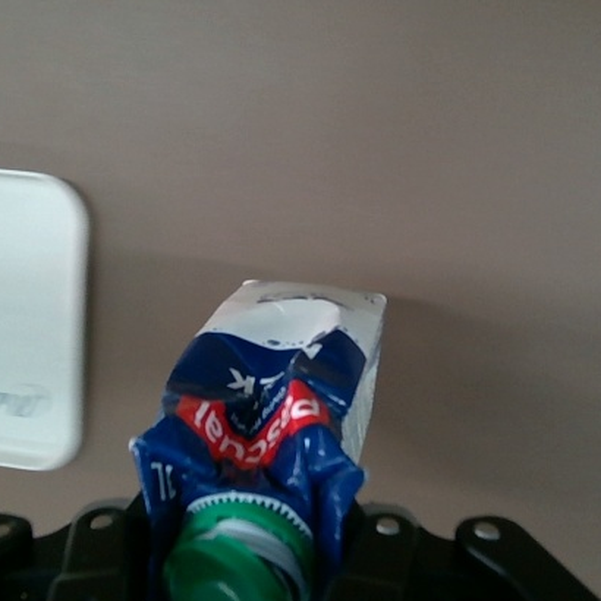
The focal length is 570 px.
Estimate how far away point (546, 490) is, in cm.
40.3
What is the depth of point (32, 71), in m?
0.379
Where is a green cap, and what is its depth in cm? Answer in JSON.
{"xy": [217, 578], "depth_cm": 10.9}
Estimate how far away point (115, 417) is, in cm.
41.9
